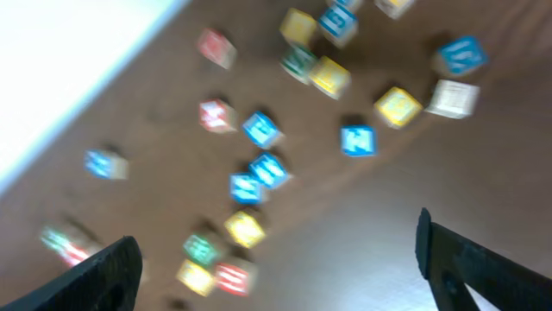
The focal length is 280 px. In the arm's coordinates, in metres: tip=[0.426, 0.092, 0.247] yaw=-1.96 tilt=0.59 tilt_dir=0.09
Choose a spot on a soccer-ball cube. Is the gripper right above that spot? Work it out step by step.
Soccer-ball cube: at (357, 134)
Where the gripper would land: (336, 202)
Offset right in the picture ≈ 0.026 m
Offset up in the picture ≈ 0.077 m
Picture right, in the arm's axes = (cos(yaw), sin(yaw)) = (cos(-1.96), sin(-1.96)) = (-0.379, -0.925)
Picture up, in the arm's axes = (-sin(yaw), cos(yaw)) = (0.925, -0.379)
Move = offset right × picture right + offset up × picture up = 0.026 × (-0.379, -0.925) + 0.077 × (0.925, -0.379) = (0.061, -0.053) m
New position = tip + move = (0.426, 0.092) + (0.061, -0.053) = (0.487, 0.039) m
Length of the move = √(0.061² + (-0.053)²) = 0.081 m
Lined up (within 0.02 m)? 0.081 ≥ 0.02, so no
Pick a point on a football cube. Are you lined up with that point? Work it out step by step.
Football cube: at (216, 47)
Where the gripper would land: (336, 202)
Offset right in the picture ≈ -0.145 m
Offset up in the picture ≈ 0.196 m
Picture right, in the arm's axes = (cos(yaw), sin(yaw)) = (cos(-1.96), sin(-1.96)) = (-0.379, -0.925)
Picture up, in the arm's axes = (-sin(yaw), cos(yaw)) = (0.925, -0.379)
Move = offset right × picture right + offset up × picture up = -0.145 × (-0.379, -0.925) + 0.196 × (0.925, -0.379) = (0.236, 0.060) m
New position = tip + move = (0.426, 0.092) + (0.236, 0.060) = (0.662, 0.152) m
Length of the move = √(0.236² + 0.060²) = 0.244 m
Lined up (within 0.02 m)? 0.244 ≥ 0.02, so no
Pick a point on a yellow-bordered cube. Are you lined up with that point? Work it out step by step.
Yellow-bordered cube: at (196, 277)
Where the gripper would land: (336, 202)
Offset right in the picture ≈ -0.168 m
Offset up in the picture ≈ -0.094 m
Picture right, in the arm's axes = (cos(yaw), sin(yaw)) = (cos(-1.96), sin(-1.96)) = (-0.379, -0.925)
Picture up, in the arm's axes = (-sin(yaw), cos(yaw)) = (0.925, -0.379)
Move = offset right × picture right + offset up × picture up = -0.168 × (-0.379, -0.925) + (-0.094) × (0.925, -0.379) = (-0.023, 0.191) m
New position = tip + move = (0.426, 0.092) + (-0.023, 0.191) = (0.403, 0.283) m
Length of the move = √((-0.023)² + 0.191²) = 0.192 m
Lined up (within 0.02 m)? 0.192 ≥ 0.02, so no
